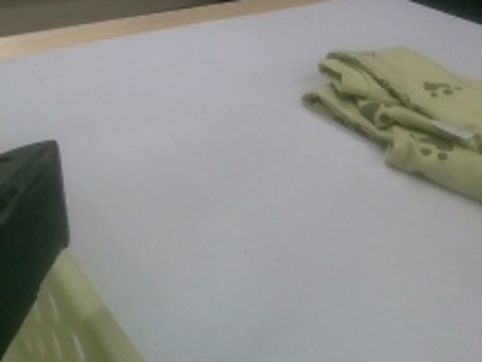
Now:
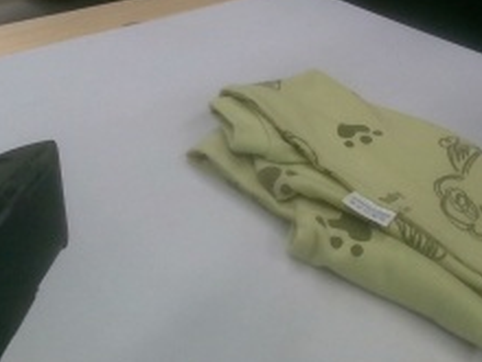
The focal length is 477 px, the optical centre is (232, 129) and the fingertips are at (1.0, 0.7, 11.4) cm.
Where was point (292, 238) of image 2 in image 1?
[389, 152]
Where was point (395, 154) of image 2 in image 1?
[472, 102]
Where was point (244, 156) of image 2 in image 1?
[348, 99]
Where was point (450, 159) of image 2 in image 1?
out of view
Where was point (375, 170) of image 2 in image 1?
[456, 111]
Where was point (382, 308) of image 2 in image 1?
[462, 201]
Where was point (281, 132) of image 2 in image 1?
[379, 81]
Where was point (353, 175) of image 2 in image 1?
[438, 112]
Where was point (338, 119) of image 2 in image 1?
[424, 79]
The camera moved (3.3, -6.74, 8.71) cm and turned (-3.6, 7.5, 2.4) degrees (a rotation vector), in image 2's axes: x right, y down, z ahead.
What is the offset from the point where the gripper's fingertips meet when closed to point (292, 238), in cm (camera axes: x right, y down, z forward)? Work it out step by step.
Match in image 1: (389, 152)
Lens distortion: small
With the camera's turn undone = (389, 152) rotated by (3.6, -7.5, -2.4) degrees = (322, 117)
Parallax in y = 117 - 238 = -121 px
Pixels from centre = 117 - 129 = -12 px
Depth = (focal length · move down - pixels from centre · move ahead) / parallax = (477 · (-6.74) - (-12) · 8.71) / (-121) = (-3214.98 - (-104.52)) / (-121) = -3110.46 / (-121) = 25.7 cm
Right of the camera = (x - centre x) · depth / focal length = (292 - 232) · 25.7 / 477 = 3.2 cm
Down from the camera = (y - centre y) · depth / focal length = (238 - 129) · 25.7 / 477 = 5.9 cm
From the fingertips = (right, down, depth) - fingertips = (3.2, 5.9, 25.7) - (1.0, 0.7, 11.4) = (2.2, 5.2, 14.3) cm
Between the fingers? no
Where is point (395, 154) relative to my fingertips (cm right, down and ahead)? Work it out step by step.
Match in image 1: (472, 102)
Lens distortion: small
With the camera's turn undone = (472, 102) rotated by (3.6, -7.5, -2.4) degrees = (397, 66)
Parallax in y = 66 - 154 = -88 px
Pixels from centre = 66 - 129 = -63 px
Depth = (focal length · move down - pixels from centre · move ahead) / parallax = (477 · (-6.74) - (-63) · 8.71) / (-88) = (-3214.98 - (-548.73)) / (-88) = -2666.25 / (-88) = 30.3 cm
Right of the camera = (x - centre x) · depth / focal length = (395 - 232) · 30.3 / 477 = 10.4 cm
Down from the camera = (y - centre y) · depth / focal length = (154 - 129) · 30.3 / 477 = 1.6 cm
From the fingertips = (right, down, depth) - fingertips = (10.4, 1.6, 30.3) - (1.0, 0.7, 11.4) = (9.4, 0.9, 18.9) cm
Between the fingers? no
